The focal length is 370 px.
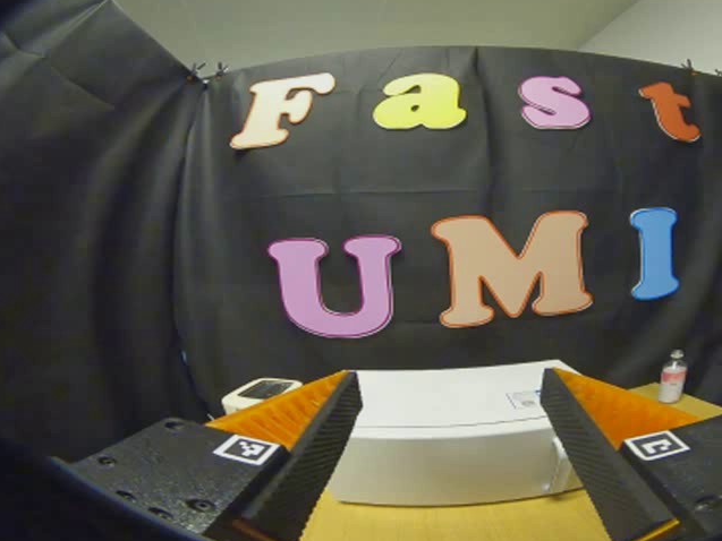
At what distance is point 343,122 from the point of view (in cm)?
63.9

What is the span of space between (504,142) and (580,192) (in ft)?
0.589

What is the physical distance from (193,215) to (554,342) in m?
0.764

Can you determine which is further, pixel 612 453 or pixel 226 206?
pixel 226 206

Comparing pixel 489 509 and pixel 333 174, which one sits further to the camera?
pixel 333 174

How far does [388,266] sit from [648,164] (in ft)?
1.874

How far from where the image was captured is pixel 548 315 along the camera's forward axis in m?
0.581

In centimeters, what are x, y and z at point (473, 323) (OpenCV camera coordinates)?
(19.2, 10.7, 60.4)

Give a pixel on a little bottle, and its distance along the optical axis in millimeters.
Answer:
[672, 377], 440 millimeters

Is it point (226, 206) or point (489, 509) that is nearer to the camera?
point (489, 509)

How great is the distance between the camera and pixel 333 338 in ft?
2.154

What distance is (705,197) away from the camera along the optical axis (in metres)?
0.478

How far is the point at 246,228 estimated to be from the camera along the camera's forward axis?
67.8cm

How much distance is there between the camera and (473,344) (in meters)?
0.613

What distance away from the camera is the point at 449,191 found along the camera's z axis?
1.991ft

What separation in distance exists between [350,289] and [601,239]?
476mm

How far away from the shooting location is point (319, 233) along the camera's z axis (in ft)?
2.151

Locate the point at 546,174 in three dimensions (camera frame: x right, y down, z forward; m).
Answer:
(0.329, -0.195, 0.565)
